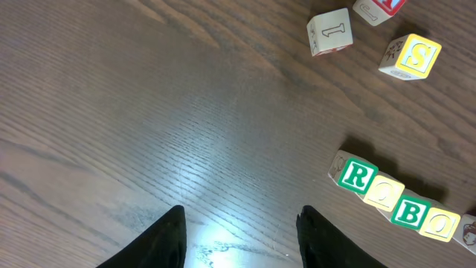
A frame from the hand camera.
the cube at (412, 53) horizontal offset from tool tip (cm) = right: 14.7
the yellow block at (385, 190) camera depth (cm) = 22.4
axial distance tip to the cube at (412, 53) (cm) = 14.2
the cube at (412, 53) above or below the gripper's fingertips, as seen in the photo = above
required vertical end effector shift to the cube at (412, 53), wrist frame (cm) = up: 4.5
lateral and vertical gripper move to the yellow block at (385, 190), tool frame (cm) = right: 13.7; down: 7.3
